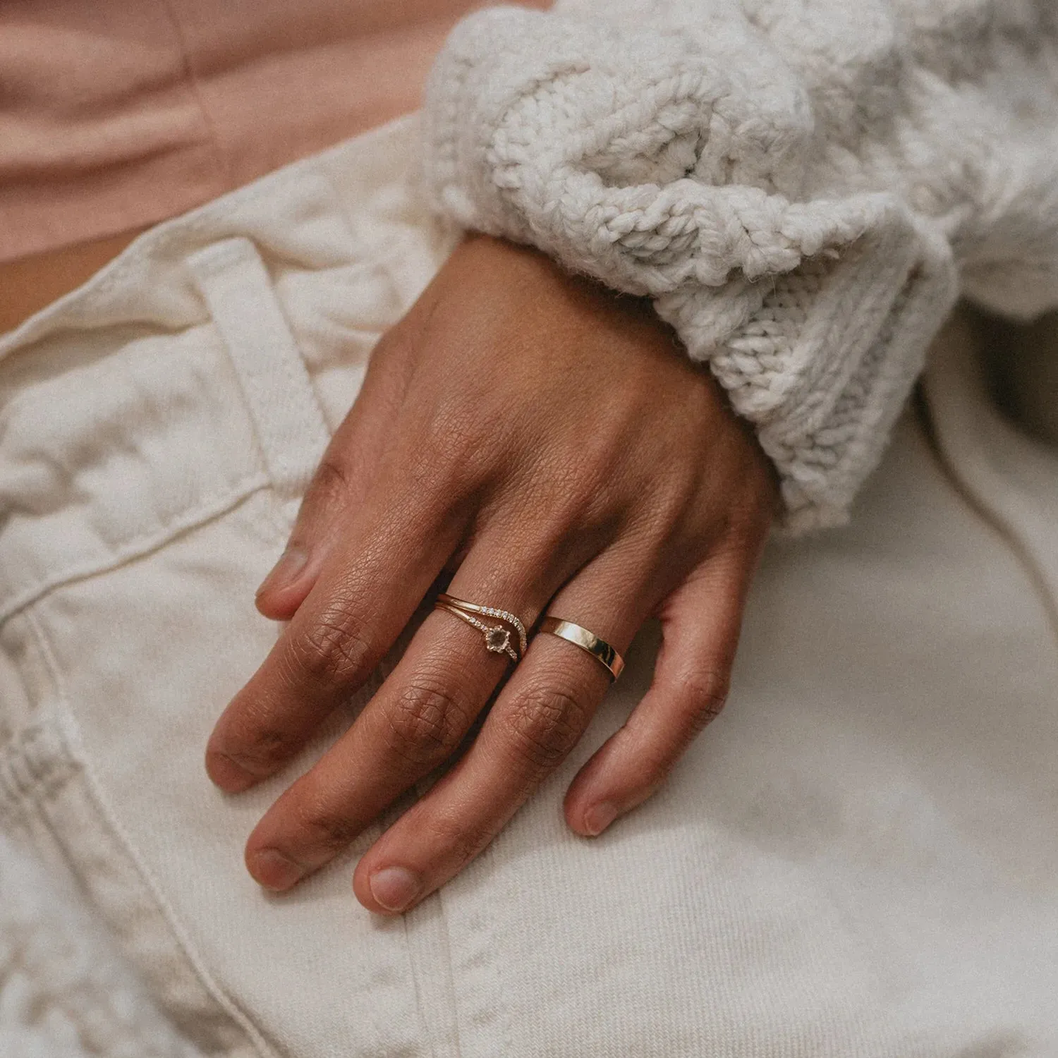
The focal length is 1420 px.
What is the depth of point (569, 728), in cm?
26.3
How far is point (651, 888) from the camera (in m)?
0.263
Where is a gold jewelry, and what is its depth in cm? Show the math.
Pixel: (490, 630)
Edges: (439, 594), (526, 647)
Span in the image = √((526 − 439)² + (647 − 594)²) = 102 px
Real span ≈ 1.9 cm
Depth = focal length × real span / span in the image = 1420 × 1.9 / 102 = 26.5 cm
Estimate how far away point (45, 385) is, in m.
0.294
